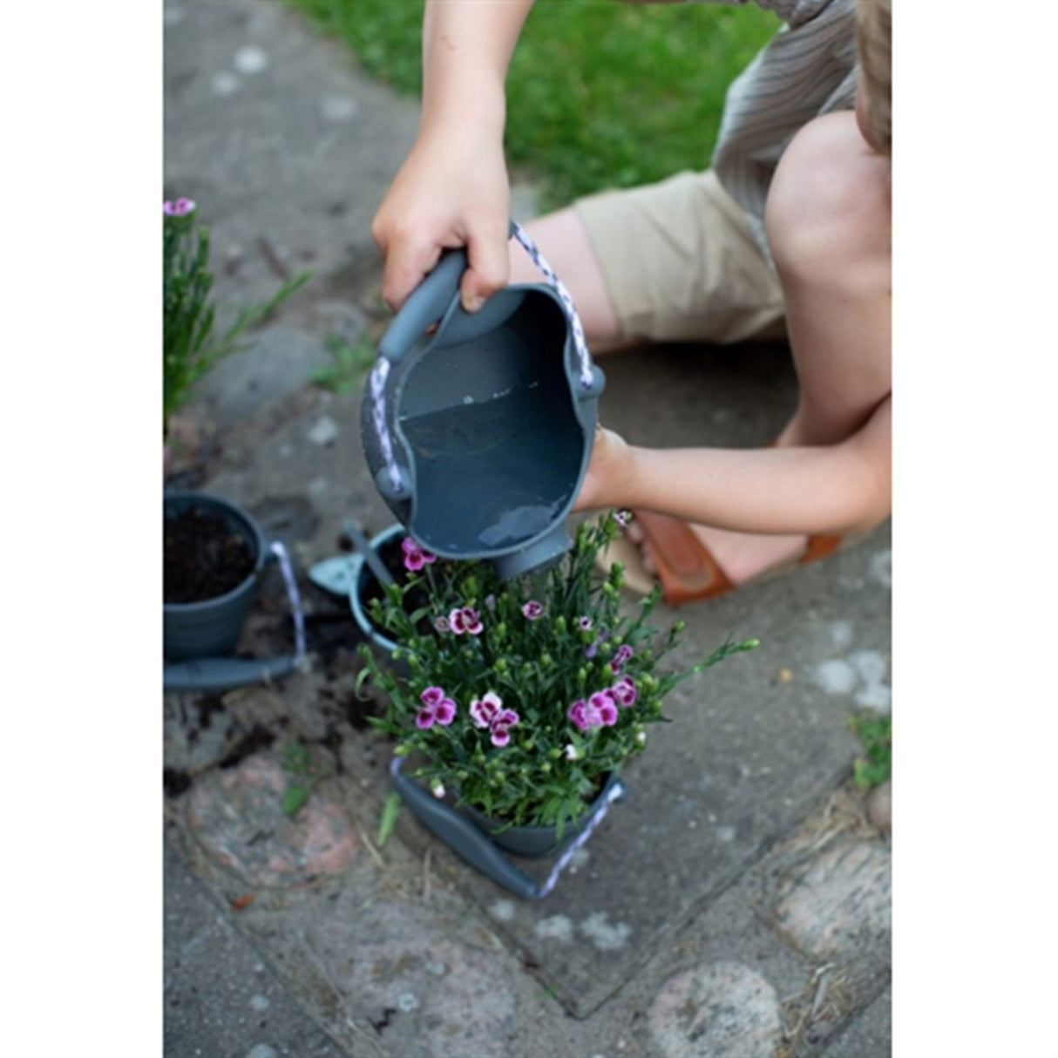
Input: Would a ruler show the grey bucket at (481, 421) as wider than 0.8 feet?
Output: no
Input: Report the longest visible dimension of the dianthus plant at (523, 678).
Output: 0.7 feet
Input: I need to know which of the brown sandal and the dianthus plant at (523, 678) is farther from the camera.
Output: the brown sandal
